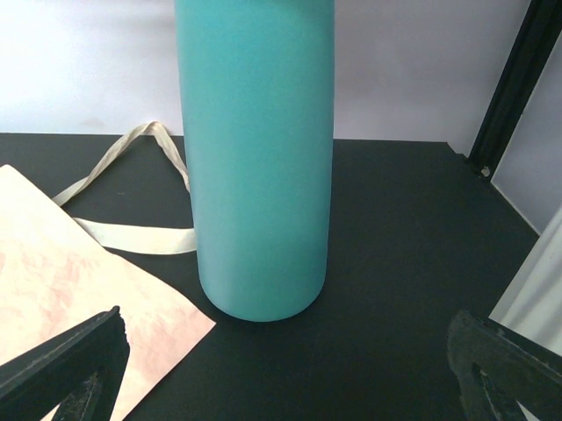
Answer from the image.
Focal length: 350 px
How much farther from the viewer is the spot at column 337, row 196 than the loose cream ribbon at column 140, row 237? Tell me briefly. By about 7.3 cm.
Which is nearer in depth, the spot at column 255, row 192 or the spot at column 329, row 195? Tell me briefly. Pretty sure it's the spot at column 255, row 192.
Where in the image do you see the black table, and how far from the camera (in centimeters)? column 395, row 264, 29.5 cm
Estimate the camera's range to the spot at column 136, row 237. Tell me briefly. Roughly 30.6 cm.
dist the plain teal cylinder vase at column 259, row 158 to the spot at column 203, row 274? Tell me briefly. Close to 11.3 cm.
